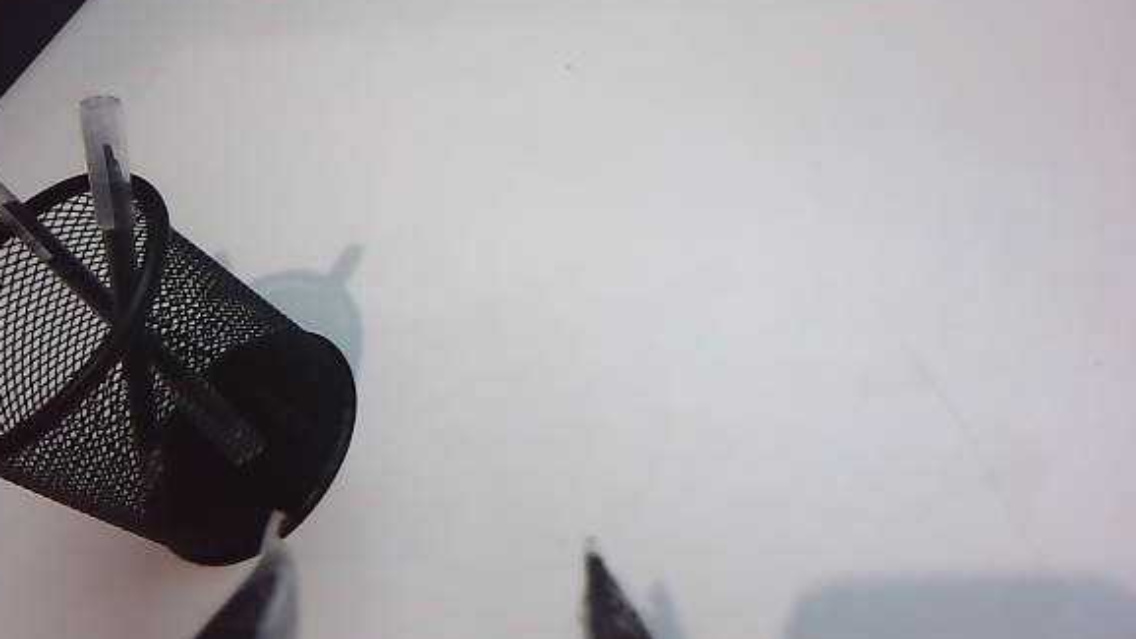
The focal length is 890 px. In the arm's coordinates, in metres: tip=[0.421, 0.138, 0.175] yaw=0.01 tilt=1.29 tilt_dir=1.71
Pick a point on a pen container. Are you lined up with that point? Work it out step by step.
Pen container: at (124, 372)
Going straight down, the gripper lands: below the picture
Error right in the picture ≈ -0.124 m
Error up in the picture ≈ 0.082 m
Picture right, in the arm's axes = (cos(yaw), sin(yaw)) = (cos(0.01), sin(0.01)) = (1.000, 0.010)
Picture up, in the arm's axes = (-sin(yaw), cos(yaw)) = (-0.010, 1.000)
Move = error right × picture right + error up × picture up = -0.124 × (1.000, 0.010) + 0.082 × (-0.010, 1.000) = (-0.125, 0.081) m
Target = tip + move = (0.421, 0.138) + (-0.125, 0.081) = (0.296, 0.219) m
Length of the move = √((-0.125)² + 0.081²) = 0.149 m
Lined up (within 0.02 m)? 0.149 ≥ 0.02, so no
